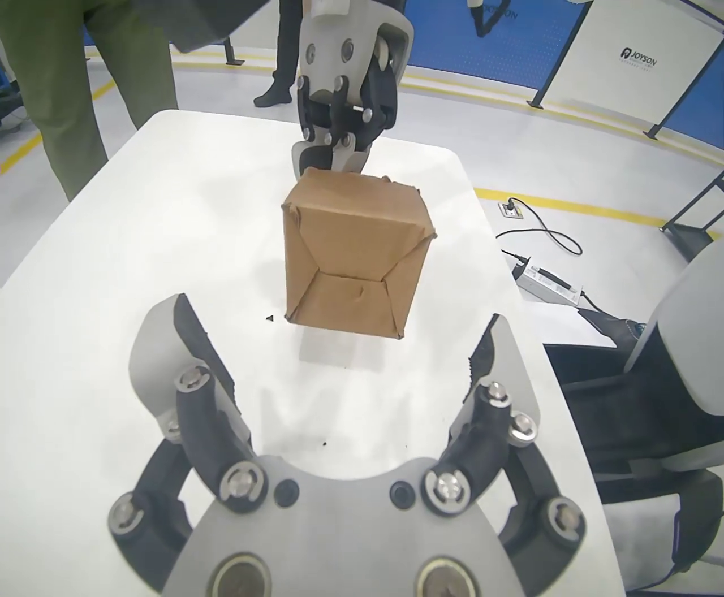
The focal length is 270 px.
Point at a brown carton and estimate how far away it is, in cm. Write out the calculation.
Pixel: (358, 235)
Endpoints: (285, 244), (423, 261)
Size in the image = sqrt((423 - 285)^2 + (261 - 244)^2) = 139 px
Physical size: about 7.6 cm
Depth = focal length * physical size / size in the image = 270 * 7.6 / 139 = 14.8 cm
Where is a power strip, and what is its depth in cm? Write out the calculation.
Pixel: (531, 276)
Endpoints: (514, 267), (578, 303)
Size in the image = sqrt((578 - 514)^2 + (303 - 267)^2) = 73 px
Physical size: about 29.0 cm
Depth = focal length * physical size / size in the image = 270 * 29.0 / 73 = 107.3 cm
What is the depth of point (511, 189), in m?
1.645
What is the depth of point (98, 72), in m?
2.119
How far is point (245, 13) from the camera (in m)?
0.103
